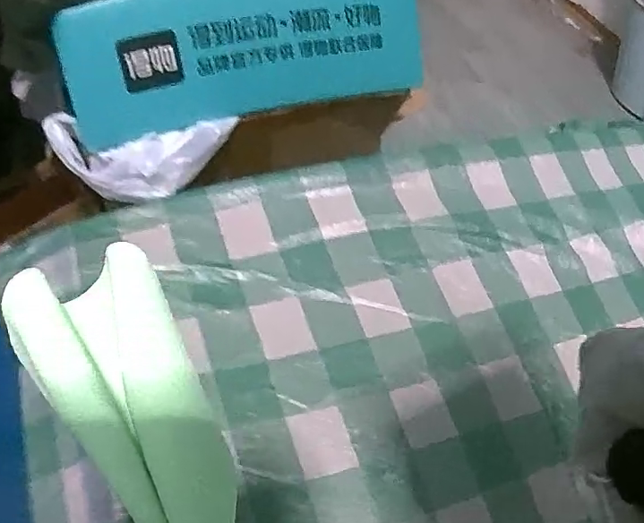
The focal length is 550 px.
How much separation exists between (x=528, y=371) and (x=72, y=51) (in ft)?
1.363

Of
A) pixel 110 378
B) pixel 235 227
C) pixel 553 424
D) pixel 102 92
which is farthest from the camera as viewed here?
pixel 102 92

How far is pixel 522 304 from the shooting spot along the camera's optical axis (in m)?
0.341

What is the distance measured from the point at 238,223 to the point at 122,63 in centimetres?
20.9

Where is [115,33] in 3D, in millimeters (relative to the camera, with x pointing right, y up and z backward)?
(-158, 202, -416)

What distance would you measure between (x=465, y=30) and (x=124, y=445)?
1.494m

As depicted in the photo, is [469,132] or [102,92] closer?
[102,92]

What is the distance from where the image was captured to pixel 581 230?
1.252ft

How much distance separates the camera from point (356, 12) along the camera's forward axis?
0.494 metres

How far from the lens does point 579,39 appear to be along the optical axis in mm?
1450

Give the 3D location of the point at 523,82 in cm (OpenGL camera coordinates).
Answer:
(49.8, 44.7, -122.3)

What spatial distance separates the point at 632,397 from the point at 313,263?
23.5 centimetres

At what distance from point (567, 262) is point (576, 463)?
0.268m

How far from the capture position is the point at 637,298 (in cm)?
35.7

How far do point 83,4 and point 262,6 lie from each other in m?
0.152

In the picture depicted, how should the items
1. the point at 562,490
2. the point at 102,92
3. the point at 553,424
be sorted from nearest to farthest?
the point at 562,490, the point at 553,424, the point at 102,92

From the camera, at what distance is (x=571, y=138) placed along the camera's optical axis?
1.377ft

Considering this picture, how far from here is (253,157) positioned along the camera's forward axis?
55.9 centimetres

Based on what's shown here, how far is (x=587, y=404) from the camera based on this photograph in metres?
0.128

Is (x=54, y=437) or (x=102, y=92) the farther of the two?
(x=102, y=92)

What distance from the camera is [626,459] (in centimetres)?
11.3

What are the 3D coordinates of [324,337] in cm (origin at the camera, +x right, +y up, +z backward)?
(0.2, -4.2, -30.7)

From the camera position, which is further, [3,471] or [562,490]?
[562,490]
